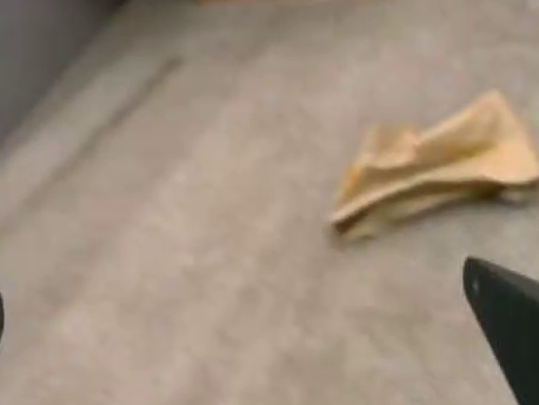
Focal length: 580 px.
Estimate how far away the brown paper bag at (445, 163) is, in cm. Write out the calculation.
True size ≈ 16.8 cm
Edge pixels: (338, 196), (529, 138)
Size in the image = √((529 − 338)² + (196 − 138)²) = 200 px
Distance = focal length × true size ÷ size in the image = 580 × 16.8 ÷ 200 = 48.7 cm
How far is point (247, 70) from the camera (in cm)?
85.7
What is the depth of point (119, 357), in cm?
51.7
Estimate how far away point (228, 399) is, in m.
0.453
